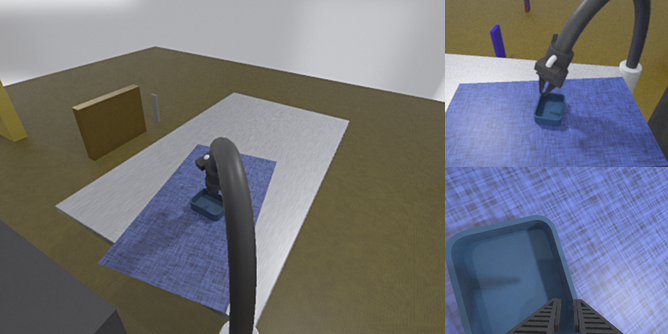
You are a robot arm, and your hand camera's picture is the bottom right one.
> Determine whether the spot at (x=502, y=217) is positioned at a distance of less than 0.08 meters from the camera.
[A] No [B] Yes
A
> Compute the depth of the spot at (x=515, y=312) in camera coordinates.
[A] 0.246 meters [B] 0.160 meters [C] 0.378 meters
B
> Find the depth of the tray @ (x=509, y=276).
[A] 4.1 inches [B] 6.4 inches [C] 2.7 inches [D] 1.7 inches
B
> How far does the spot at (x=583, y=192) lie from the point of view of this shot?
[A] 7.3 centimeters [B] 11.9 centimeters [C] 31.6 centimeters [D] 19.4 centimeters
D
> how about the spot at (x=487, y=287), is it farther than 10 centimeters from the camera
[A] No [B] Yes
B
